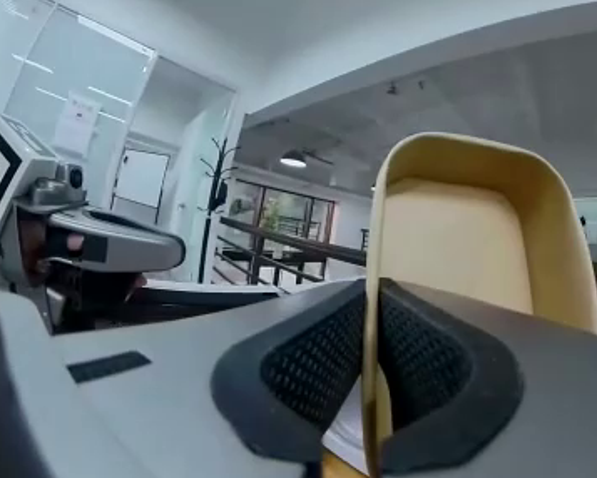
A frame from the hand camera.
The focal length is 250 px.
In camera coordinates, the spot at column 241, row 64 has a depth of 256.1 centimeters.
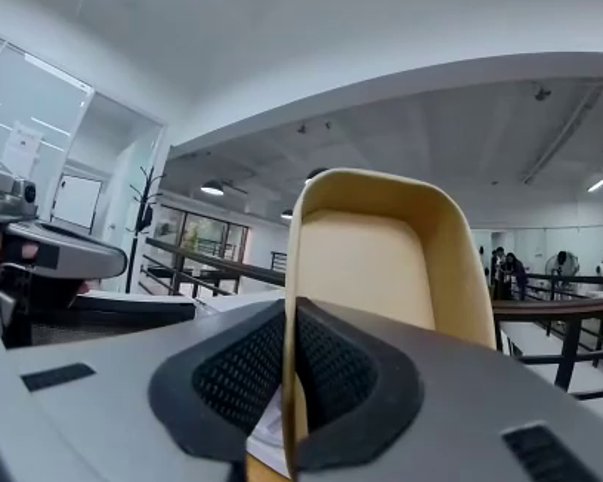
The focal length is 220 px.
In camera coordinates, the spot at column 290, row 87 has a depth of 141.0 centimeters.
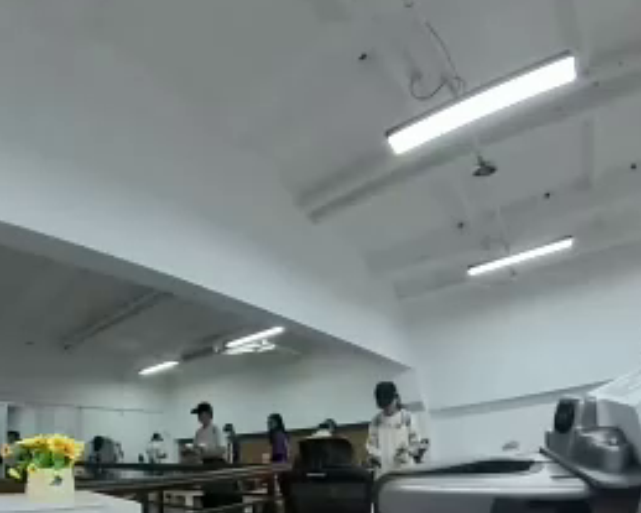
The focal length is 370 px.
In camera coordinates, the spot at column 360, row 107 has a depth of 329.5 centimeters.
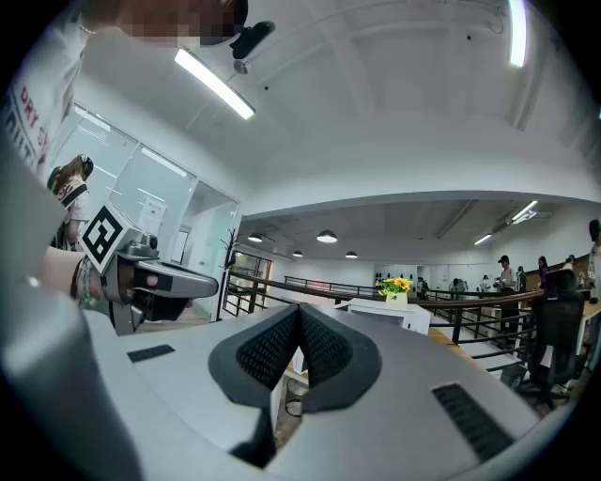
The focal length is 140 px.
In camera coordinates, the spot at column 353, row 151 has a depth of 195.0 centimeters.
